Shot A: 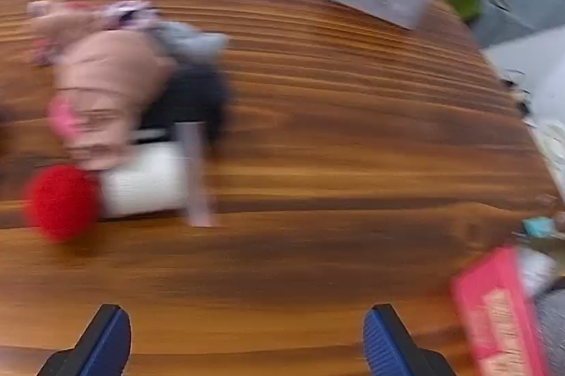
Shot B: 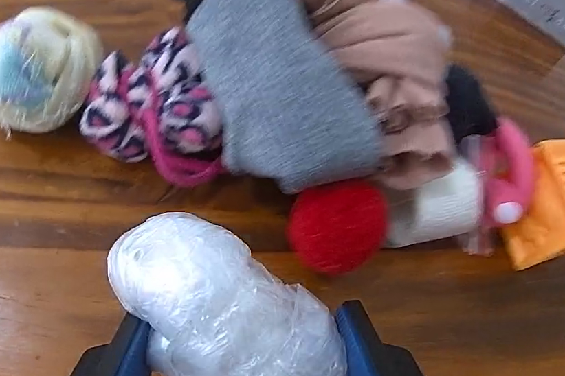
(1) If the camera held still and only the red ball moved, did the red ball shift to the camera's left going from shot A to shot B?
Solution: no
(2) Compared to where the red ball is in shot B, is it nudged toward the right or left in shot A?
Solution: left
